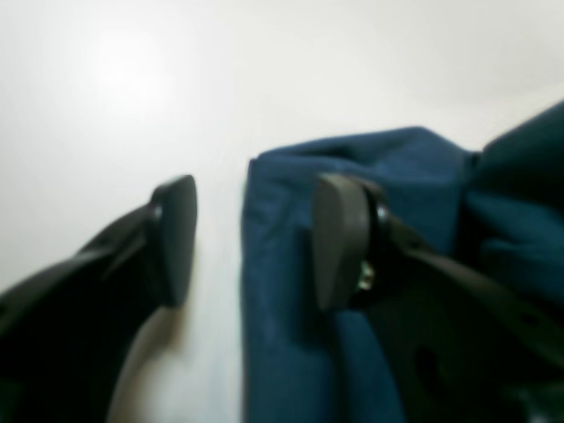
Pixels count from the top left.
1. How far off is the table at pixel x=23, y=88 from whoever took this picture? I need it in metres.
0.116
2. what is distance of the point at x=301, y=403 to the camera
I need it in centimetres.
12.9
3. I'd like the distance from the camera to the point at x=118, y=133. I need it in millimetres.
127
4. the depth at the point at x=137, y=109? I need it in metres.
0.131
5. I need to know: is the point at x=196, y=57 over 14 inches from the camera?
No.
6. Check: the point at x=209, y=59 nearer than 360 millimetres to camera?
Yes.
